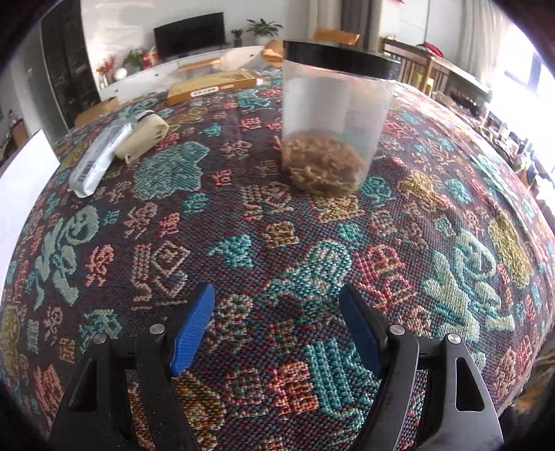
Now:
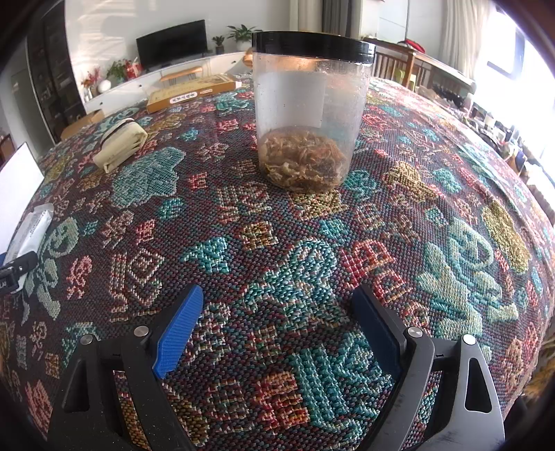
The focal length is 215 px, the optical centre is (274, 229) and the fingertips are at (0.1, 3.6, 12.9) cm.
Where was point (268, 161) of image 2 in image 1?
[291, 164]
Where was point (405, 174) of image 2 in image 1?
[418, 184]
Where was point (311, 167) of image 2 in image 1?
[332, 172]
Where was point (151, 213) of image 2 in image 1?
[176, 206]
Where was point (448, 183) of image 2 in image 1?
[459, 194]
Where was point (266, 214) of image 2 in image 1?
[288, 214]
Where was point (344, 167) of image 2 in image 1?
[363, 173]
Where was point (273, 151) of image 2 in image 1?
[295, 153]
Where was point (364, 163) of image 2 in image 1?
[380, 171]
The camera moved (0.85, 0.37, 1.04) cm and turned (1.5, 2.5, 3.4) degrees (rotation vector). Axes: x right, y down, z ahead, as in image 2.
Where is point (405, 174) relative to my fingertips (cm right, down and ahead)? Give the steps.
Same point in image 1: (418, 184)
Lens distortion: too large to triangulate
Estimated depth ≈ 17.4 cm
Right of the camera ≈ 12.6 cm
Down from the camera ≈ -5.3 cm
From the fingertips = (right, down, depth) - fingertips = (12.6, -5.3, 17.4) - (0.1, 3.6, 12.9) = (12.5, -8.9, 4.5) cm
Between the fingers? no
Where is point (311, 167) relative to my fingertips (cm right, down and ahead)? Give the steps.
Same point in image 1: (332, 172)
Lens distortion: too large to triangulate
Estimated depth ≈ 15.3 cm
Right of the camera ≈ 2.8 cm
Down from the camera ≈ -4.6 cm
From the fingertips = (right, down, depth) - fingertips = (2.8, -4.6, 15.3) - (0.1, 3.6, 12.9) = (2.7, -8.2, 2.4) cm
Between the fingers? no
